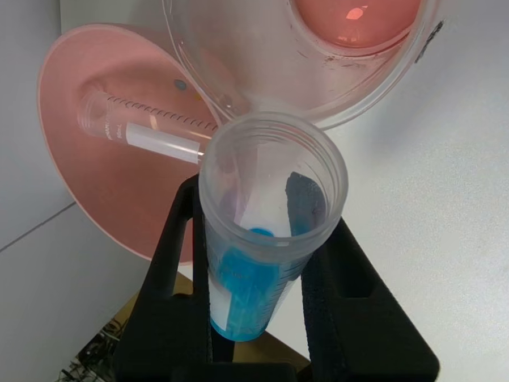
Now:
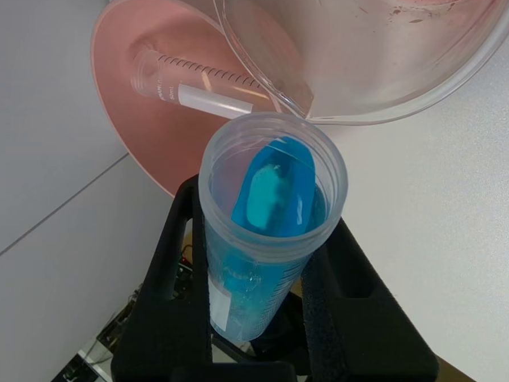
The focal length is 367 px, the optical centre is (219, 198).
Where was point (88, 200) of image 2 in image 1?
[23, 251]
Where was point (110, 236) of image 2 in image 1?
[45, 295]
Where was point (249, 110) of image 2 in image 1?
[196, 149]
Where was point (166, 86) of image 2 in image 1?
[114, 124]
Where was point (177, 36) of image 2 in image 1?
[127, 80]
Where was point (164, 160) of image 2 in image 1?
[109, 203]
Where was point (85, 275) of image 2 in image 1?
[12, 339]
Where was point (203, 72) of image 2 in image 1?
[151, 114]
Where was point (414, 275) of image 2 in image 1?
hidden
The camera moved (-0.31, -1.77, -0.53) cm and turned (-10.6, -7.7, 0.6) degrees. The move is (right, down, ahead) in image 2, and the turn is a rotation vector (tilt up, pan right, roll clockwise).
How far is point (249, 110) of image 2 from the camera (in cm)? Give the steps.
Match in image 1: (196, 149)
Lens distortion: small
Without the rotation = (196, 149) rotated by (10.6, 7.7, -0.6) degrees = (245, 77)
Parallax in y = 77 - 110 = -33 px
Pixels from centre = 77 - 198 = -121 px
Depth = (focal length * move down - pixels from centre * move ahead) / parallax = (367 * (-1.77) - (-121) * (-0.53)) / (-33) = (-649.59 - 64.13) / (-33) = -713.72 / (-33) = 21.6 cm
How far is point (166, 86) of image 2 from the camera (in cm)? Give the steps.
Match in image 1: (114, 124)
Lens distortion: small
Without the rotation = (114, 124) rotated by (10.6, 7.7, -0.6) degrees = (160, 54)
Parallax in y = 54 - 86 = -32 px
Pixels from centre = 54 - 198 = -144 px
Depth = (focal length * move down - pixels from centre * move ahead) / parallax = (367 * (-1.77) - (-144) * (-0.53)) / (-32) = (-649.59 - 76.32) / (-32) = -725.91 / (-32) = 22.7 cm
